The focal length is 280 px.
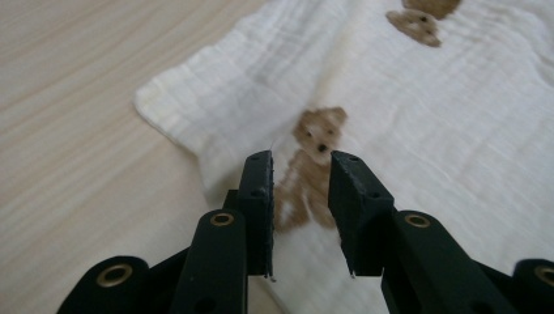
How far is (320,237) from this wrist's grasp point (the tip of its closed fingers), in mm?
41

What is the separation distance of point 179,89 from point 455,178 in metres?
0.164

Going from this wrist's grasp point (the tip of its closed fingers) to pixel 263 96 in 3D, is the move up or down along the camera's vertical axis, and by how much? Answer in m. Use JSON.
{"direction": "up", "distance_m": 0.044}

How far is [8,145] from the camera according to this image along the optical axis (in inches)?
6.00

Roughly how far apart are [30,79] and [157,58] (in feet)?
0.248

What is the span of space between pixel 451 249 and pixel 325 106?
0.388 feet

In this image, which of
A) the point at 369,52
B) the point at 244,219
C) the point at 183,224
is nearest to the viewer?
the point at 244,219

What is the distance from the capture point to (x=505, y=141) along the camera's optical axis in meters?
0.161

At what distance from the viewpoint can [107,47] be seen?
18.2 cm

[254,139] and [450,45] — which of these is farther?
[450,45]

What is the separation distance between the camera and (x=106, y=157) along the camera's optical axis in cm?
15.1

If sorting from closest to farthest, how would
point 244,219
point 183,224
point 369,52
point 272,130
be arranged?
point 244,219
point 183,224
point 272,130
point 369,52

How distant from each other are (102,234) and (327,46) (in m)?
0.169

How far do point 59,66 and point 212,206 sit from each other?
0.135 meters

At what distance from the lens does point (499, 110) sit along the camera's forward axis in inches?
6.70

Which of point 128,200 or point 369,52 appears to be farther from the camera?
point 369,52

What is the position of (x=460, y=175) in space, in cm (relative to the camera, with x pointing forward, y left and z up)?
(15.2, -9.9, -1.0)

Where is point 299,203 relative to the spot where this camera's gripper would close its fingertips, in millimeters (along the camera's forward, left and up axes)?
(30, -2, -16)

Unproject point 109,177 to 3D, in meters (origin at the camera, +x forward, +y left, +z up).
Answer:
(0.147, 0.088, -0.010)

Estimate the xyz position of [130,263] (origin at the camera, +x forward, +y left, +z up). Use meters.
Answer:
(0.061, 0.032, -0.023)

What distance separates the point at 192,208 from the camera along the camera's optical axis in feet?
0.465

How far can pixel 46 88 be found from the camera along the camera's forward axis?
6.61 inches

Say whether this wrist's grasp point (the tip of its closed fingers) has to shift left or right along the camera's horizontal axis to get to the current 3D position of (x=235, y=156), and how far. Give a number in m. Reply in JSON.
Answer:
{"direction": "left", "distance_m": 0.032}

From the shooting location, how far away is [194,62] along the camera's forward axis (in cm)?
17.9

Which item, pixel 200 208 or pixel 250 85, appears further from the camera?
pixel 250 85

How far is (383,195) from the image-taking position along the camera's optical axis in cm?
7.6

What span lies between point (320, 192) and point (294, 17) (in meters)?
0.127
